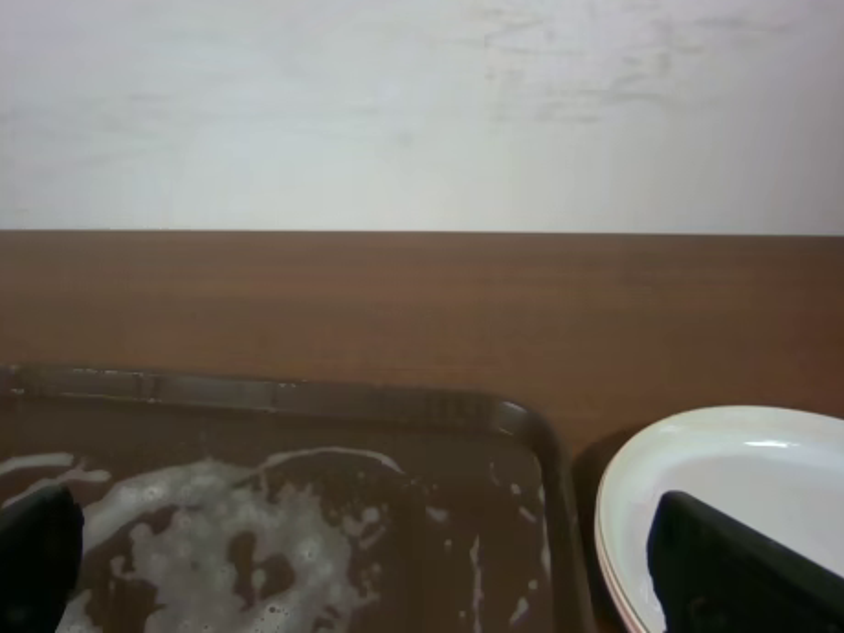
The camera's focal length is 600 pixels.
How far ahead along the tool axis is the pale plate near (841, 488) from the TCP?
Looks like 15.8 cm.
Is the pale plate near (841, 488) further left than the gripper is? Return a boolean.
False
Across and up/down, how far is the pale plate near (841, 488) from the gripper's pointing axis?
Aligning the claw with the pale plate near (841, 488) in gripper coordinates takes 23.8 cm to the right and 13.6 cm down.
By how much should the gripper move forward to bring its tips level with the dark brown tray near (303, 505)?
Approx. 16.8 cm.
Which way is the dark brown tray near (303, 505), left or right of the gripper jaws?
Looks like left.
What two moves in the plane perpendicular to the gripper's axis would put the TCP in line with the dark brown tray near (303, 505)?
Move the gripper 3.2 cm to the left and 15.7 cm down.
